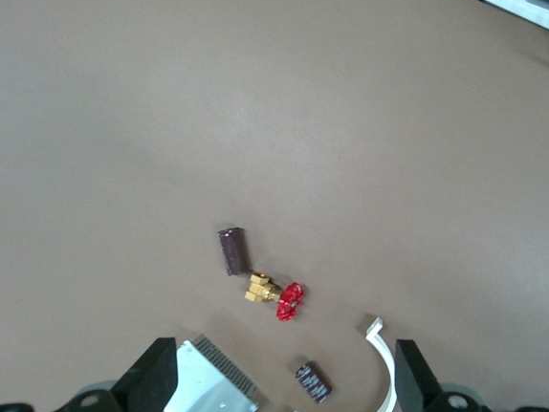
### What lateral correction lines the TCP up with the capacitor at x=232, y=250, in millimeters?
left by 91 millimeters

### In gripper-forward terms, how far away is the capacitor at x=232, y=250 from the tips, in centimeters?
32.5 centimeters

